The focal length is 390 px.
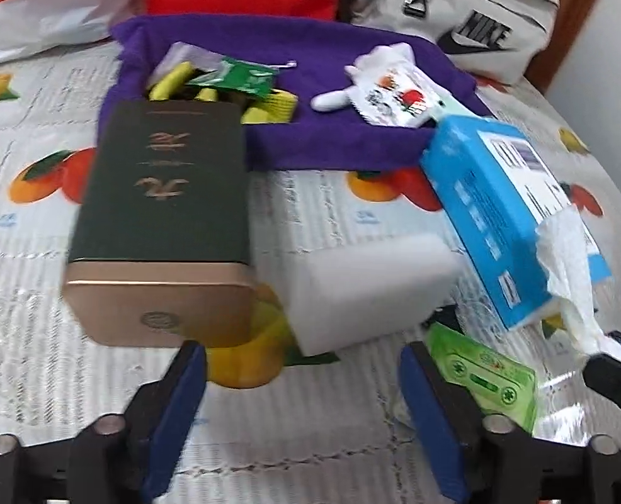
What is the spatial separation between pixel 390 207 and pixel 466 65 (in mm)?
341

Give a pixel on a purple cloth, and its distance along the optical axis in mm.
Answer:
[354, 128], 261 mm

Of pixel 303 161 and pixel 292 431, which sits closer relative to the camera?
pixel 292 431

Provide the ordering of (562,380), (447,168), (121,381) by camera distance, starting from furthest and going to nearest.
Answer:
1. (447,168)
2. (562,380)
3. (121,381)

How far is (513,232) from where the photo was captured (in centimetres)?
21.9

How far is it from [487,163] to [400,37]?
0.265 meters

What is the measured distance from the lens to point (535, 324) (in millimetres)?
244

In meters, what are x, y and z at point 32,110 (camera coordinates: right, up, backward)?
(-0.238, 0.122, -0.253)

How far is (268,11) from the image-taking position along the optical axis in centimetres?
38.3

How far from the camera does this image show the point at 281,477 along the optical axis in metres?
0.156

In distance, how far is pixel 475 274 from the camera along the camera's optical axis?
25.9 centimetres

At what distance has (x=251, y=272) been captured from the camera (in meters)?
0.150

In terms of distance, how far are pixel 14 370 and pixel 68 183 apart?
130 millimetres

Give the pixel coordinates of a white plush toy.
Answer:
(373, 77)

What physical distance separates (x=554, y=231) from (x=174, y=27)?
1.205ft

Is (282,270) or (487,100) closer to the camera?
(282,270)

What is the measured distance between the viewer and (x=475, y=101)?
36.0cm

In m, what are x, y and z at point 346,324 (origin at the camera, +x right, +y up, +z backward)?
(0.017, -0.035, -0.181)

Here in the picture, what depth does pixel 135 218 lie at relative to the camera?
146 millimetres
